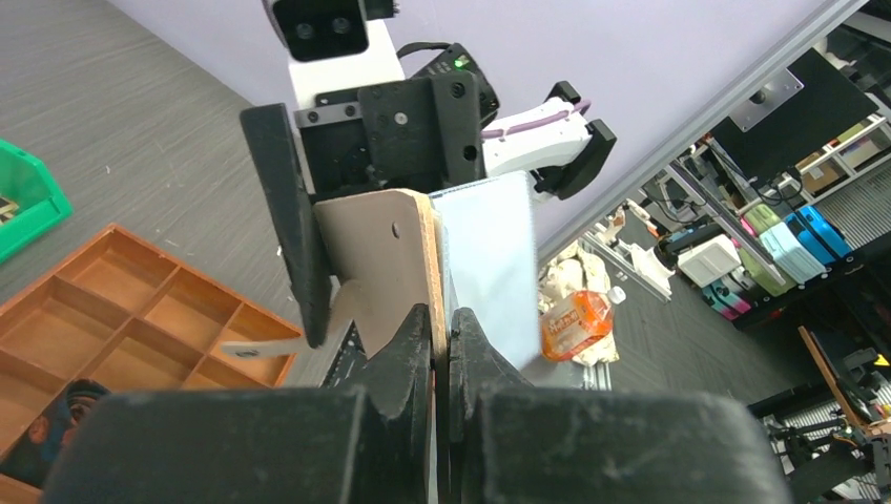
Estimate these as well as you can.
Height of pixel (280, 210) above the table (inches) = 15.5
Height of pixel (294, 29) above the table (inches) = 17.4
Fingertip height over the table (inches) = 17.7
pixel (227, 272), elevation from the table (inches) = 0.0
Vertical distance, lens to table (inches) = 21.5
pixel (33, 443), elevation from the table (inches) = 2.2
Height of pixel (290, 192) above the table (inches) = 15.7
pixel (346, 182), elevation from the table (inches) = 15.3
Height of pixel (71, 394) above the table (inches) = 2.9
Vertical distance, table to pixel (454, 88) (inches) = 18.4
